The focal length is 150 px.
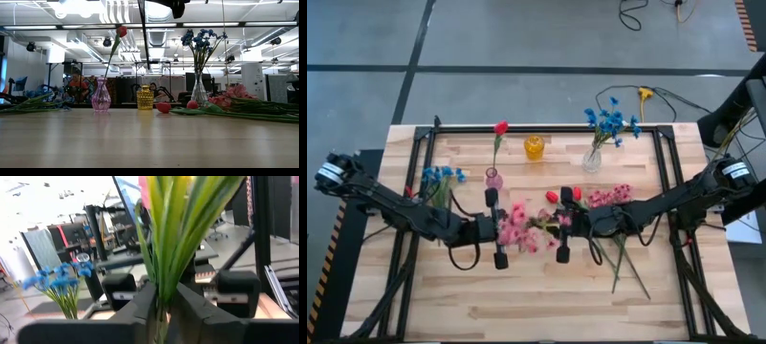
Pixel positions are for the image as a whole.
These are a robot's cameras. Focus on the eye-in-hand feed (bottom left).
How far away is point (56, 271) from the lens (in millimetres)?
383

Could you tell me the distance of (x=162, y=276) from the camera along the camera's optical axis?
9.3 cm

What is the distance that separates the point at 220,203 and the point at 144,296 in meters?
0.064

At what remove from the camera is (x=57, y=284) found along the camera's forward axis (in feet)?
1.233

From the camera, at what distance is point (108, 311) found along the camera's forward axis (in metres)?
0.689

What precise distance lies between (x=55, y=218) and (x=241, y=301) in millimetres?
5127

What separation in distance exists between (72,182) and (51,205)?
3.533 feet

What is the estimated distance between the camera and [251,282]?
0.153m

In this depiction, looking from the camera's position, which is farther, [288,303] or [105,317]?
[105,317]

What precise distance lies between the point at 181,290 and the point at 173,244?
28mm

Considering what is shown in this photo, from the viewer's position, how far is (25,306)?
10.542 ft

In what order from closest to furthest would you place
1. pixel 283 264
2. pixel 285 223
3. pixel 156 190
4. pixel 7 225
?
pixel 156 190, pixel 283 264, pixel 285 223, pixel 7 225

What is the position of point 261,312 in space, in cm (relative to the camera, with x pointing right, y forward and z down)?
(35.0, 47.4, 16.2)

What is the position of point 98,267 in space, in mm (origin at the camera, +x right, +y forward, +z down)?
(-359, 1044, 44)

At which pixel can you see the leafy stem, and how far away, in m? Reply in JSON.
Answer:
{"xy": [166, 269], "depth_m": 0.091}

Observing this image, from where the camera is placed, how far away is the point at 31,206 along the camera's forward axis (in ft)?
13.585

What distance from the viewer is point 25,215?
422.8cm

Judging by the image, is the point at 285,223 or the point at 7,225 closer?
the point at 285,223
